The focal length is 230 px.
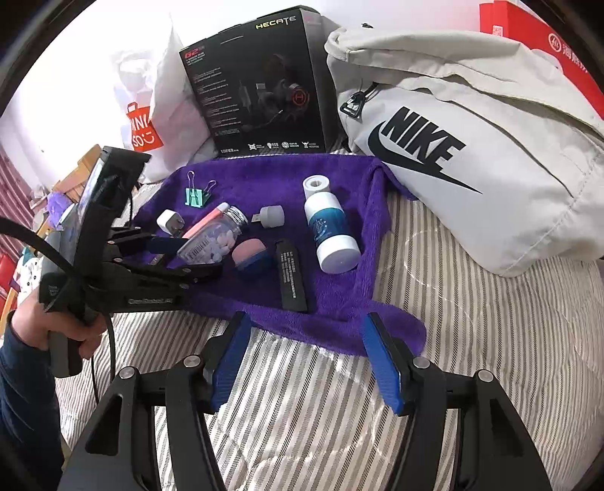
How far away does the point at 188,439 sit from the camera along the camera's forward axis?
0.040 m

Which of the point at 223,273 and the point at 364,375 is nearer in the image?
the point at 364,375

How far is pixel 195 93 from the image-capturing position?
0.283 meters

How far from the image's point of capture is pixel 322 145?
326 millimetres

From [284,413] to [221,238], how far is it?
17.5 centimetres

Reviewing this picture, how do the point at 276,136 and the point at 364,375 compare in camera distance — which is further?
the point at 276,136

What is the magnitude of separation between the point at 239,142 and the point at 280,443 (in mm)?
418

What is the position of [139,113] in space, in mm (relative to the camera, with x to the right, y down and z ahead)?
(-281, -240, 256)

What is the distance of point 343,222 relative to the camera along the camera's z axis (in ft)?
0.652

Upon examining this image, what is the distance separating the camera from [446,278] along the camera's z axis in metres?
0.186

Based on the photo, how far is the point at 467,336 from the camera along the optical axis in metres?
0.151

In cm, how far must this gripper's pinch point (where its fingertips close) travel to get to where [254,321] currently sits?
5.8

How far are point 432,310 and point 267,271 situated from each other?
153 millimetres

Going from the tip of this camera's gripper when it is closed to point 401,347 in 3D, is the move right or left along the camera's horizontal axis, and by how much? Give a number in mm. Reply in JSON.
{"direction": "right", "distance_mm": 36}

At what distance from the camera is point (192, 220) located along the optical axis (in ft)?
0.960

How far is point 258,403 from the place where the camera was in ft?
0.504

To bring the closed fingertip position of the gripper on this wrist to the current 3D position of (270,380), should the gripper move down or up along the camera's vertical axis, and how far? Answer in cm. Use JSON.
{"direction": "down", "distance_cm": 6.0}

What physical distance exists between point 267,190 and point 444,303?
0.805ft

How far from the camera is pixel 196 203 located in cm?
30.3

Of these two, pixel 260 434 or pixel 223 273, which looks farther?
pixel 223 273

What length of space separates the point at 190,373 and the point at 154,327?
7.77 inches

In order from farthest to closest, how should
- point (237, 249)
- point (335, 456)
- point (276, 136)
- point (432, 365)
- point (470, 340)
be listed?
1. point (276, 136)
2. point (237, 249)
3. point (470, 340)
4. point (335, 456)
5. point (432, 365)

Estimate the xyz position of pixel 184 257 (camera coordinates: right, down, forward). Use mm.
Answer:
(-122, 1, 209)

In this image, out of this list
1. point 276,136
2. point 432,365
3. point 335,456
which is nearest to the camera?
point 432,365

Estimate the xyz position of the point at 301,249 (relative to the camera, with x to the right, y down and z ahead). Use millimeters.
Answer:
(-6, -7, 228)

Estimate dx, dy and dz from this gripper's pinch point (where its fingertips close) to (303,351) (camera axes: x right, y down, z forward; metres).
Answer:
(-0.004, 0.038, 0.044)

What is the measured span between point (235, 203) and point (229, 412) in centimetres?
24.6
